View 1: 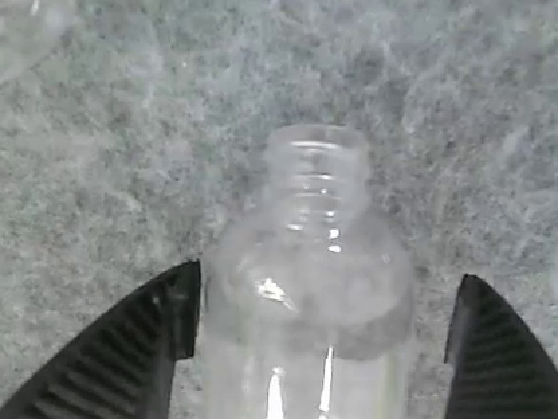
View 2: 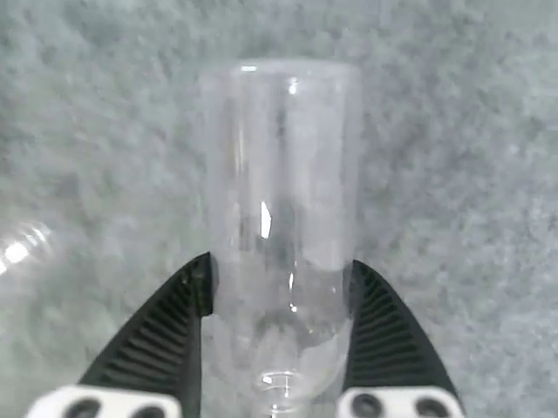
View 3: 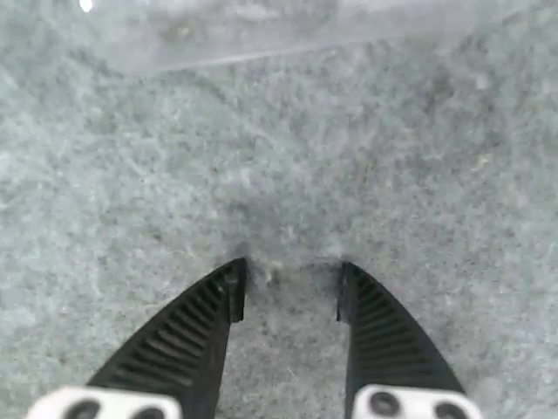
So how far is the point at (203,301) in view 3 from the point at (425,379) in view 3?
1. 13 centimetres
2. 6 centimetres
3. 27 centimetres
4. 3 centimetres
2

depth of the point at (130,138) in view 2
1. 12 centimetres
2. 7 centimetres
1

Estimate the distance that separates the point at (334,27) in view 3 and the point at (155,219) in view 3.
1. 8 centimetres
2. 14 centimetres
1

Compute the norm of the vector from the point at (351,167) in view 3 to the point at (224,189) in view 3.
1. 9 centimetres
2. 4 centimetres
2

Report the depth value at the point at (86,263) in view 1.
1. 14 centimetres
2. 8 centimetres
1

